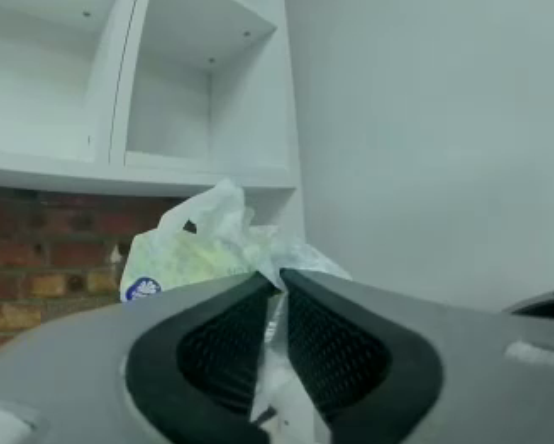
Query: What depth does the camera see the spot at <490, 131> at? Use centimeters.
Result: Depth: 45 cm.
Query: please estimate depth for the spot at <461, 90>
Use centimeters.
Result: Looks like 47 cm.
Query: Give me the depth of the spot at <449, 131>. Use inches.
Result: Around 20 in.
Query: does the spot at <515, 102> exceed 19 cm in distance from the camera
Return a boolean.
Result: true
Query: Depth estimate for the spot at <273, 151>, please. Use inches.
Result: The depth is 17 in.
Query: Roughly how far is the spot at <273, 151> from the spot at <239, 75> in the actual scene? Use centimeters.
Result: 21 cm
